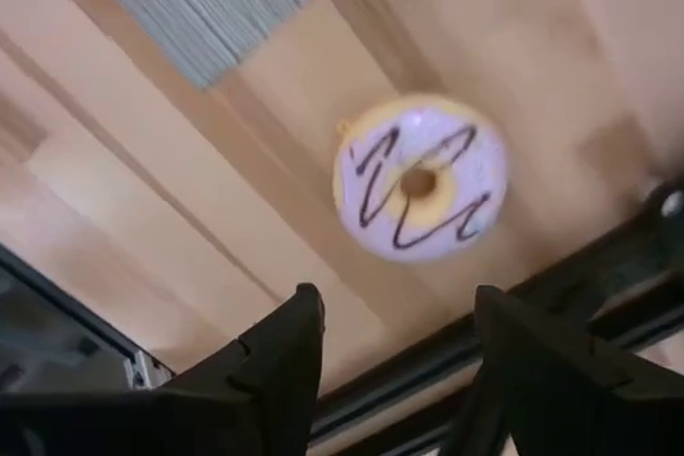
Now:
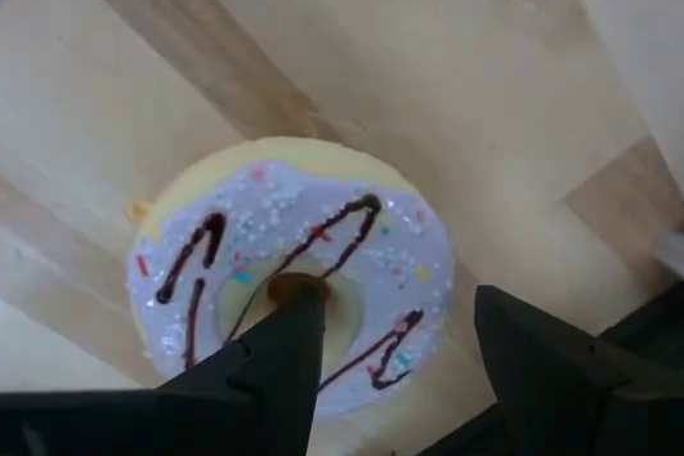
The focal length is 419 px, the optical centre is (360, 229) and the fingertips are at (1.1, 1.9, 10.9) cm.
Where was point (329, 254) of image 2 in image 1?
[447, 155]
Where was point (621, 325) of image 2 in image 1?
[602, 236]
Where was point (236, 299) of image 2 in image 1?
[394, 177]
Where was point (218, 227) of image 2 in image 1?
[395, 135]
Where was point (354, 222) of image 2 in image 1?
[462, 139]
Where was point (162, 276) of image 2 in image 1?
[361, 160]
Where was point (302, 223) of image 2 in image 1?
[437, 137]
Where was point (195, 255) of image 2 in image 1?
[380, 150]
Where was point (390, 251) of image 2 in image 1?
[479, 157]
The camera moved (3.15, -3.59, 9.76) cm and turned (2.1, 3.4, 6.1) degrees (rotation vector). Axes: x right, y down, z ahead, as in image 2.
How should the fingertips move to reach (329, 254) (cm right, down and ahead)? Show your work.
Match in image 1: (447, 155)
Lens distortion: small
Corrected for the turn = (447, 155) rotated by (-2.1, -3.4, -6.1) degrees = (414, 164)
Shift in y = 164 - 254 = -90 px
Pixels from centre = 164 - 229 = -65 px
Depth = (focal length * move down - pixels from centre * move ahead) / shift = (419 * (-3.59) - (-65) * 9.76) / (-90) = (-1504.21 - (-634.4)) / (-90) = -869.81 / (-90) = 9.7 cm
Right of the camera = (x - centre x) * depth / focal length = (329 - 360) * 9.7 / 419 = -0.7 cm
Down from the camera = (y - centre y) * depth / focal length = (254 - 229) * 9.7 / 419 = 0.6 cm
From the fingertips = (right, down, depth) - fingertips = (-0.7, 0.6, 9.7) - (1.1, 1.9, 10.9) = (-1.8, -1.3, -1.2) cm
If I closed now, would that point be between the fingertips? maybe
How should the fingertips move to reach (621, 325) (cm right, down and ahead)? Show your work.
Match in image 1: (602, 236)
Lens distortion: small
Corrected for the turn = (602, 236) rotated by (-2.1, -3.4, -6.1) degrees = (570, 227)
Shift in y = 227 - 325 = -98 px
Pixels from centre = 227 - 229 = -2 px
Depth = (focal length * move down - pixels from centre * move ahead) / shift = (419 * (-3.59) - (-2) * 9.76) / (-98) = (-1504.21 - (-19.52)) / (-98) = -1484.69 / (-98) = 15.1 cm
Right of the camera = (x - centre x) * depth / focal length = (621 - 360) * 15.1 / 419 = 9.4 cm
Down from the camera = (y - centre y) * depth / focal length = (325 - 229) * 15.1 / 419 = 3.5 cm
From the fingertips = (right, down, depth) - fingertips = (9.4, 3.5, 15.1) - (1.1, 1.9, 10.9) = (8.3, 1.6, 4.2) cm
If I closed now, would that point be between the fingertips? no
